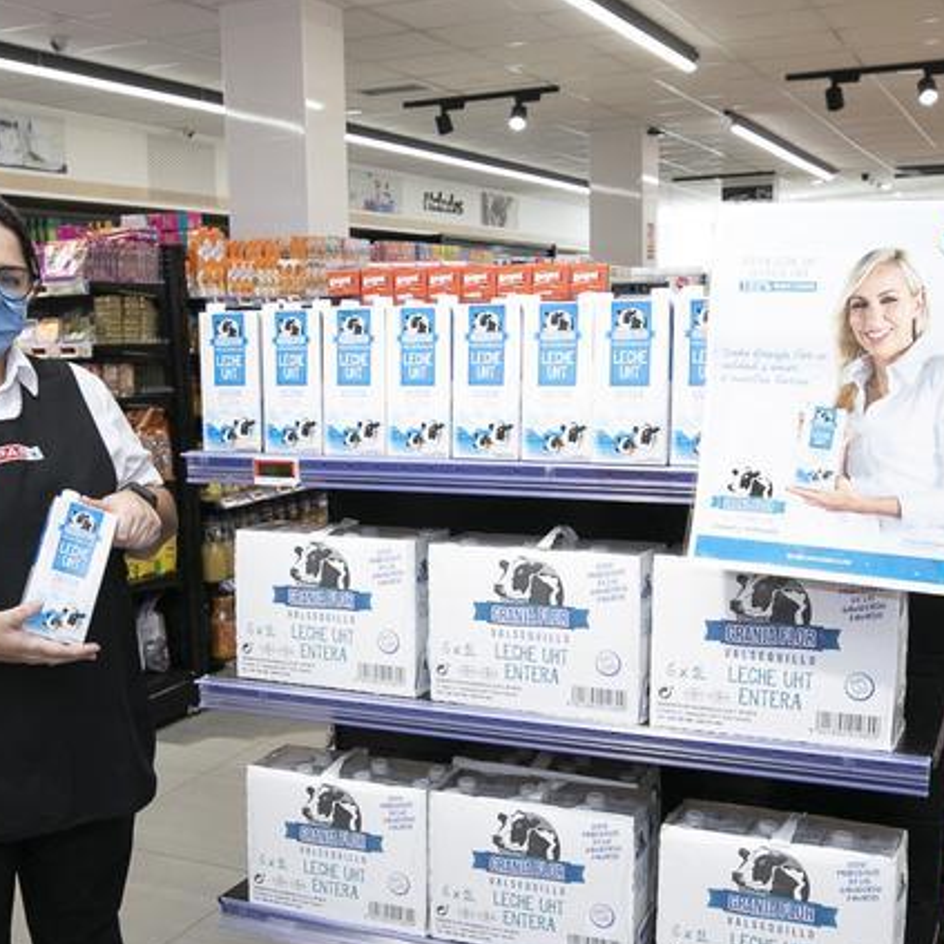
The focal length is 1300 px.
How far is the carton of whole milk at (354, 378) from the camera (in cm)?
245.1
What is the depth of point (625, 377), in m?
2.205
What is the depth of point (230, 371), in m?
2.564
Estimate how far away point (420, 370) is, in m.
2.393
